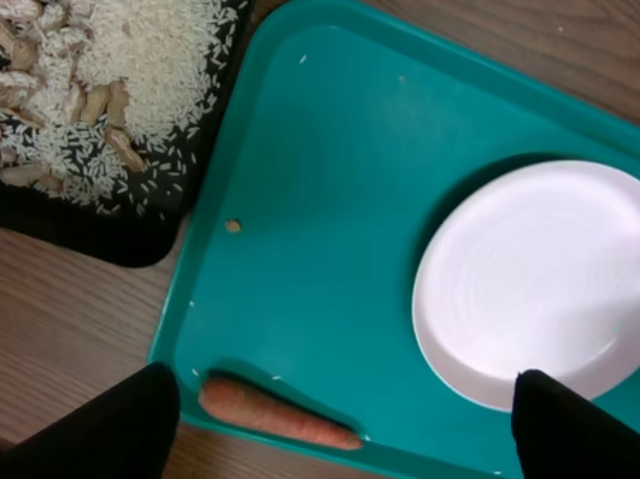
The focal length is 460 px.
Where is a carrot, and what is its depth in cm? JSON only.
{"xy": [234, 401], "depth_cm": 31.3}
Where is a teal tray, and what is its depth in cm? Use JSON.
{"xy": [379, 119], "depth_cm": 28.8}
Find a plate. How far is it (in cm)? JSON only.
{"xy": [549, 288], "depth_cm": 33.0}
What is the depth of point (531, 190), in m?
0.305
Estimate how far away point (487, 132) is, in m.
0.296
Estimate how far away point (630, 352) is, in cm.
35.1
